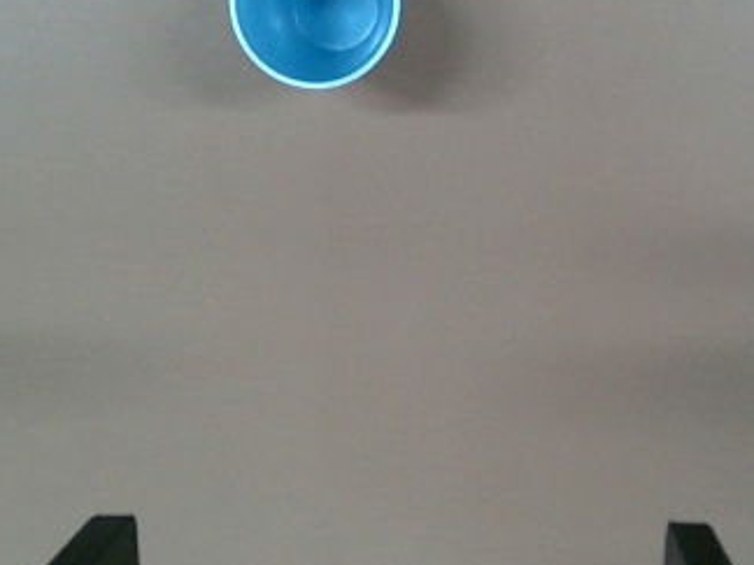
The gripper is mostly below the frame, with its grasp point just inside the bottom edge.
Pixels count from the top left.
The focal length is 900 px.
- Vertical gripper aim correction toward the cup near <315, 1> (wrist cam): up
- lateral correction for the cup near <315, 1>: left
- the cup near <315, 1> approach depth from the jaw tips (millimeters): 376
